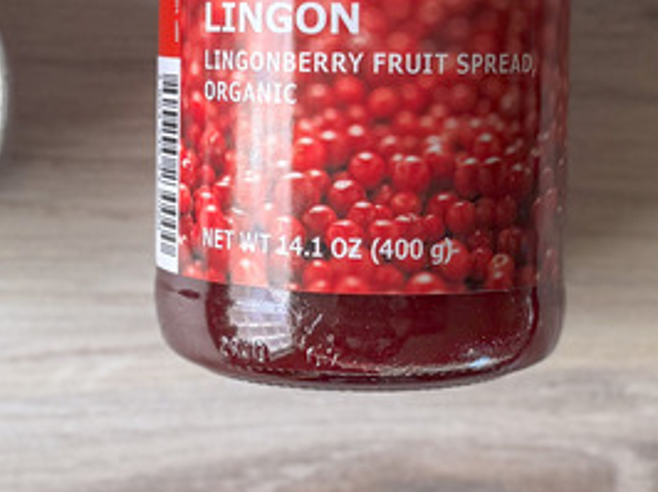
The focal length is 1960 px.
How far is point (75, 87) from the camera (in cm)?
40.0
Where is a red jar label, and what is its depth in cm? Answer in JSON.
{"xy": [362, 92], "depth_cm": 33.9}
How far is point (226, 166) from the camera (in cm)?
35.1
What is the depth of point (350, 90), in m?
0.34
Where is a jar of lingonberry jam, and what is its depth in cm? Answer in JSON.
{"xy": [364, 50], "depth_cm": 33.9}
